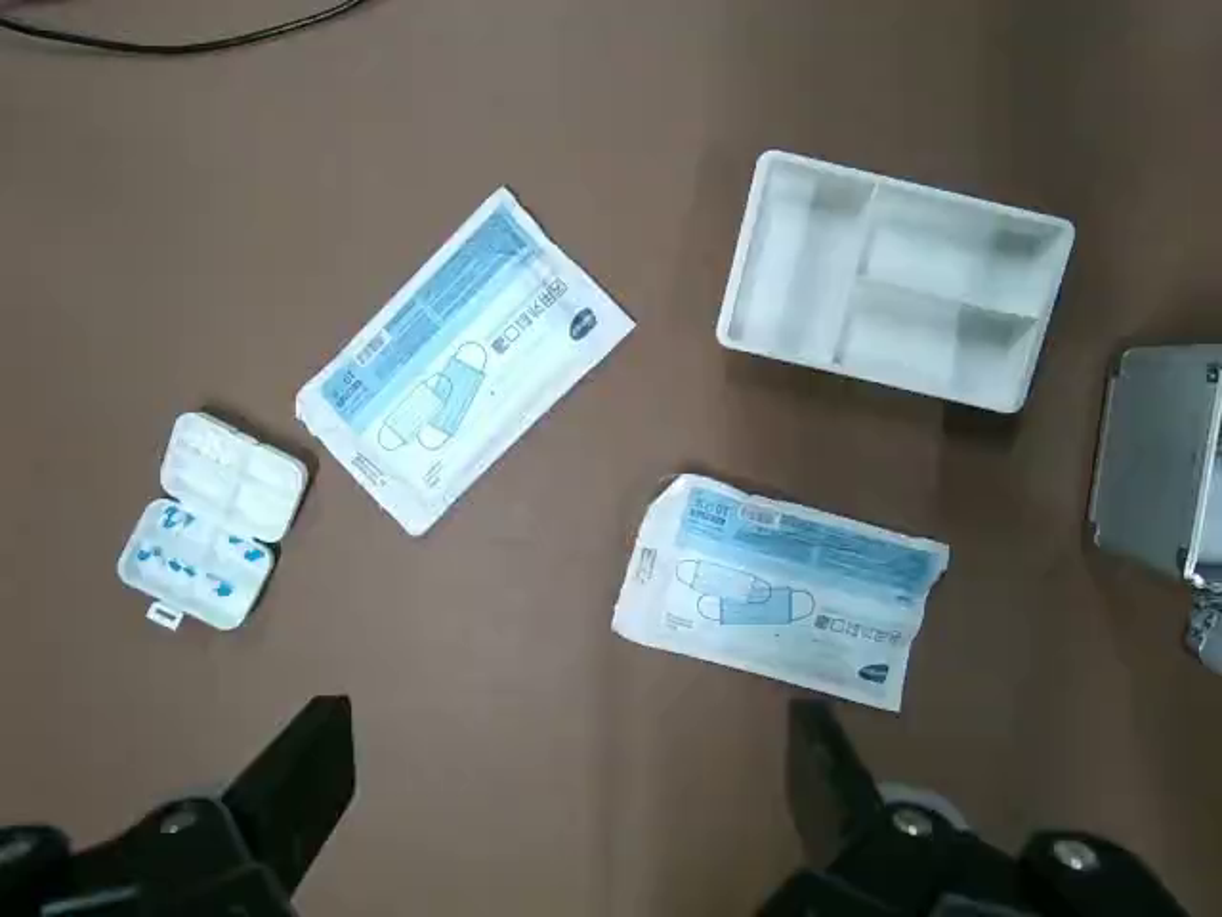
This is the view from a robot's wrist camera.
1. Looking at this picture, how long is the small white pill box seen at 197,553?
About 17.6 cm
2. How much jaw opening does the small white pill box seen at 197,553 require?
About 10.7 cm
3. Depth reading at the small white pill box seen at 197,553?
About 60.1 cm
